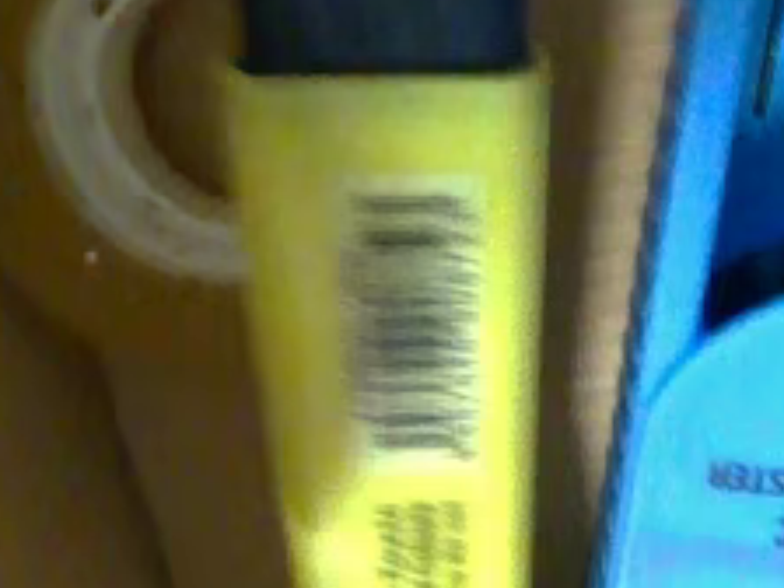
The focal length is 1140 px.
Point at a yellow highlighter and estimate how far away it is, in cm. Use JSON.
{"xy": [390, 85], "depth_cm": 8.4}
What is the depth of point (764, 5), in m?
0.102
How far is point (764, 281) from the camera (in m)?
0.110
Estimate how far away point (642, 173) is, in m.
0.128
